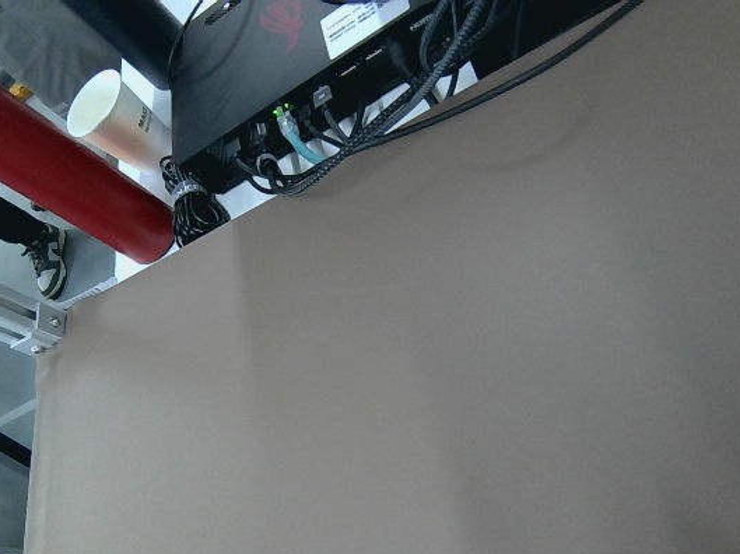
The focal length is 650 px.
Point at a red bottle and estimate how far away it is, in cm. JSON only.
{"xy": [31, 160], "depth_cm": 49.1}
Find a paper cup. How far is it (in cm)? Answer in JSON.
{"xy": [115, 114], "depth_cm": 58.1}
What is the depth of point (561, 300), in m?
0.312
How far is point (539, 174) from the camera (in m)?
0.343
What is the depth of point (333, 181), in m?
0.424
